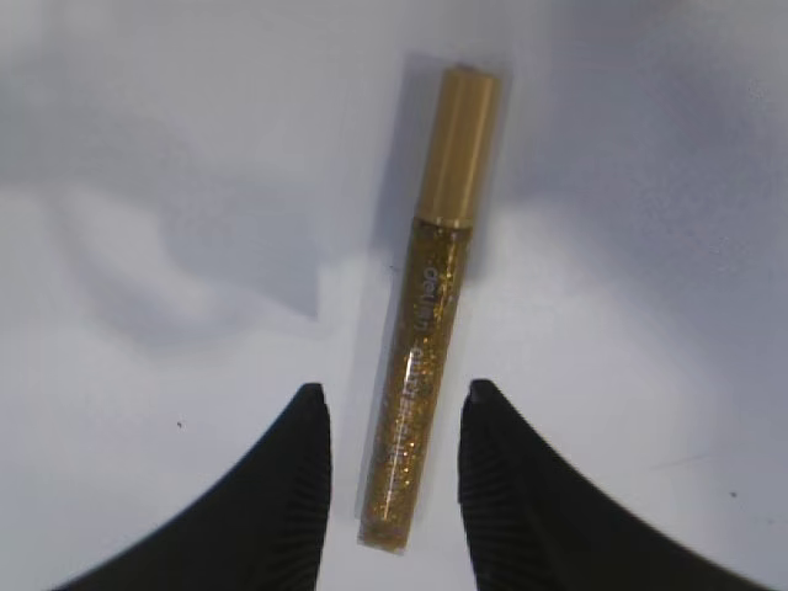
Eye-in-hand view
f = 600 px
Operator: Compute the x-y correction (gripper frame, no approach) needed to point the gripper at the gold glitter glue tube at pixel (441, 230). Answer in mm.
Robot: 12 mm right / 26 mm up
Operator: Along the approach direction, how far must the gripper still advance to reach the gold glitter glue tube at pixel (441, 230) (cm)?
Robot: 2.8 cm
